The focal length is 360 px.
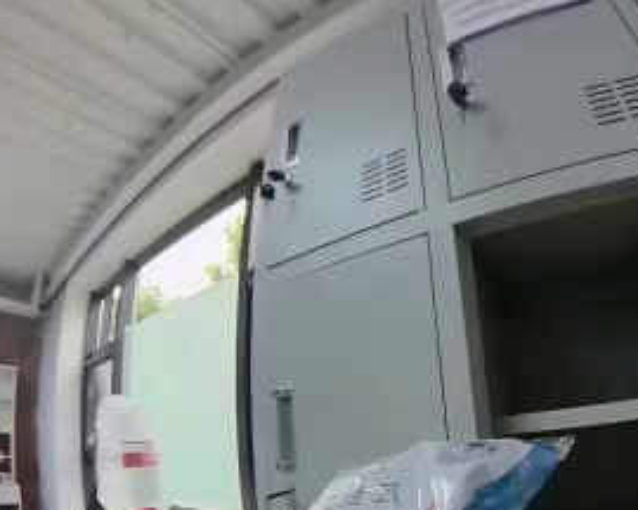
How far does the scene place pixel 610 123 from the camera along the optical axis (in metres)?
0.288

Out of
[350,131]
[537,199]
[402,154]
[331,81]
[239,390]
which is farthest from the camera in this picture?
[239,390]

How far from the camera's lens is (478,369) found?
11.96 inches

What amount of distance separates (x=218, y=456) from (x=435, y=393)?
1.773m

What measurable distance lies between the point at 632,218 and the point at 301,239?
0.435 meters

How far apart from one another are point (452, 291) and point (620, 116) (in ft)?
0.859

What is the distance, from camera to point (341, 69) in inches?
24.83

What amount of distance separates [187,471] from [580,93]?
2.335m

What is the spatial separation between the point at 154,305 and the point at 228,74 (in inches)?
65.78

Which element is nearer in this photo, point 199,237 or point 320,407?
point 320,407

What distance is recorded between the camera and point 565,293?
0.585 meters

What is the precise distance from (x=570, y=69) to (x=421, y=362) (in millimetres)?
384

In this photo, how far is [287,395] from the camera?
44.0 centimetres

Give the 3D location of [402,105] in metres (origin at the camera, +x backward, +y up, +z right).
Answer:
(-0.492, 0.213, 0.106)

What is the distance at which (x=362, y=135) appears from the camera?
52.0 centimetres

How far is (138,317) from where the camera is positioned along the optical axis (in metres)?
2.934

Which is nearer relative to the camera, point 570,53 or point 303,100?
point 570,53

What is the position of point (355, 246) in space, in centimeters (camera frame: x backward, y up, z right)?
(-44.9, 1.1, 4.4)

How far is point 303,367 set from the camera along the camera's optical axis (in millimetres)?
439

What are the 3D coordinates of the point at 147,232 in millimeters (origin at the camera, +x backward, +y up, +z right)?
(-2842, 199, -1304)

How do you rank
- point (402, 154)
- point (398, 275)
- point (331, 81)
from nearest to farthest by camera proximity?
point (398, 275)
point (402, 154)
point (331, 81)

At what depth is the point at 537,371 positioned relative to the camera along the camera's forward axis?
56.9cm

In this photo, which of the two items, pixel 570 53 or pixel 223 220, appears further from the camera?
pixel 223 220
